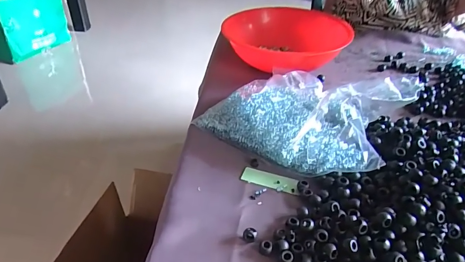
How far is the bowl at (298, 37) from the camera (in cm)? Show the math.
Endpoints: (224, 37), (354, 32)
Physical span ≈ 26.1 cm
Span in the image = √((354 - 224)² + (37 - 32)²) = 130 px
Focal length ≈ 350 px
Distance = focal length · physical span / span in the image = 350 · 26.1 / 130 = 70.3 cm
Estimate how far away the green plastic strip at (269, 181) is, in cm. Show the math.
Endpoints: (241, 174), (297, 188)
Physical span ≈ 7.6 cm
Span in the image = √((297 - 241)² + (188 - 174)²) = 58 px
Distance = focal length · physical span / span in the image = 350 · 7.6 / 58 = 45.9 cm
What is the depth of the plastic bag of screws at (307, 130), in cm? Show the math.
Endpoints: (192, 124), (422, 84)
Physical span ≈ 35.1 cm
Span in the image = √((422 - 192)² + (124 - 84)²) = 233 px
Distance = focal length · physical span / span in the image = 350 · 35.1 / 233 = 52.7 cm
